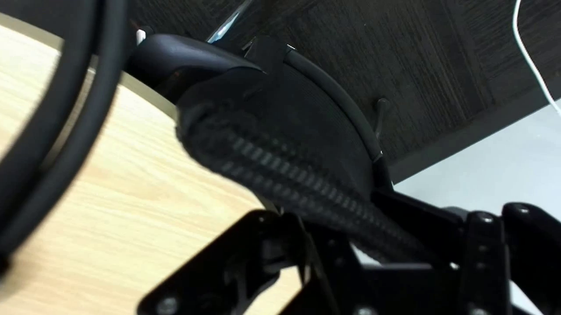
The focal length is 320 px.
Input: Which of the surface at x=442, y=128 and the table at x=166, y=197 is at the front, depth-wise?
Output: the table at x=166, y=197
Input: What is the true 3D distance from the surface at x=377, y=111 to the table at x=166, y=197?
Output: about 34.8 inches
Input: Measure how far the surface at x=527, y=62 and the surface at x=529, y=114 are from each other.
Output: about 6.8 inches
